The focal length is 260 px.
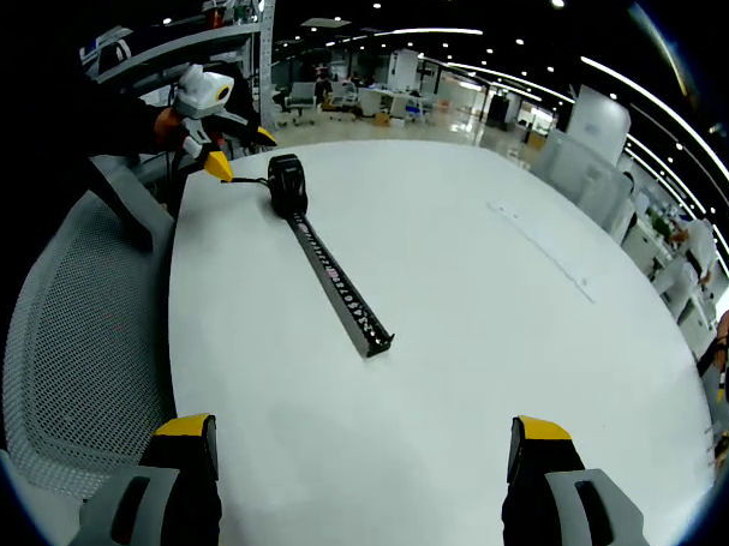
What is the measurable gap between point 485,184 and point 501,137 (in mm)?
5404

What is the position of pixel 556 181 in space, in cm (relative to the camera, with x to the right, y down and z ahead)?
(84.8, -42.8, 84.1)

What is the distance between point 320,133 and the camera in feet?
10.376

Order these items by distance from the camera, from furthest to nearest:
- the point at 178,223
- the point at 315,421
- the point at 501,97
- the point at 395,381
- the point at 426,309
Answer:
the point at 501,97
the point at 178,223
the point at 426,309
the point at 395,381
the point at 315,421

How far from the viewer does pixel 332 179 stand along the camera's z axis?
1.515 ft

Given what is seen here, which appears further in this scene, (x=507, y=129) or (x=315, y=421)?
(x=507, y=129)

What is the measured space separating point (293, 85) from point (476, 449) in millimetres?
4679

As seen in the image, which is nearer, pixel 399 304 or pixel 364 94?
pixel 399 304

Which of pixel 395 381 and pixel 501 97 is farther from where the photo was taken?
pixel 501 97

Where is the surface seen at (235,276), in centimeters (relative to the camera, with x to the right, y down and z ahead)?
(-15.0, 0.2, 27.0)

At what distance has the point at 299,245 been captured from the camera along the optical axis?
1.044ft

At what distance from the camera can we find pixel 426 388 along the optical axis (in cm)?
20.5

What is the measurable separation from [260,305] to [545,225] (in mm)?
608

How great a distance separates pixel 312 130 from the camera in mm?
3291

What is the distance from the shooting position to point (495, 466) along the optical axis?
0.500 ft

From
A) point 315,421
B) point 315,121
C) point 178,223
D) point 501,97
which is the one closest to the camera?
point 315,421

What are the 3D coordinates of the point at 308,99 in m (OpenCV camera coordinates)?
(-0.941, -2.974, 3.501)

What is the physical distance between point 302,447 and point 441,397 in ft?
0.414

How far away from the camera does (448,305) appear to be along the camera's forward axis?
0.276 m

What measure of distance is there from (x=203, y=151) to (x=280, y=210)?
15.1 cm

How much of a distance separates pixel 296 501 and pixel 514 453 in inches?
6.10

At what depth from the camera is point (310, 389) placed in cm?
19.3

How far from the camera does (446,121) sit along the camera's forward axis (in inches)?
171.40
